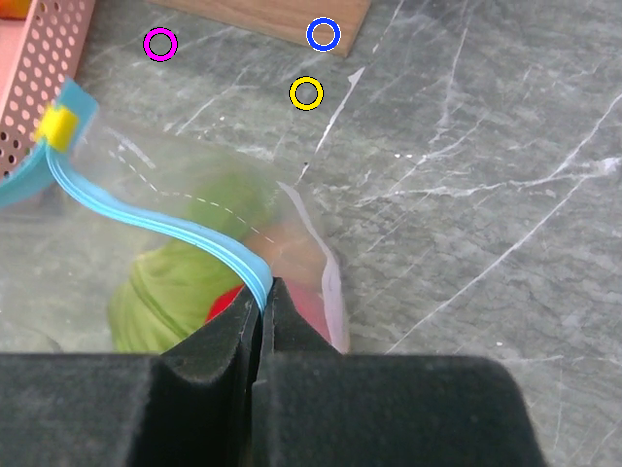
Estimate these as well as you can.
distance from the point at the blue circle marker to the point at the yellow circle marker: 6cm
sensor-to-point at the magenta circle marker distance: 44cm
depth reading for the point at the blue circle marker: 42cm
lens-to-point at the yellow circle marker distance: 41cm
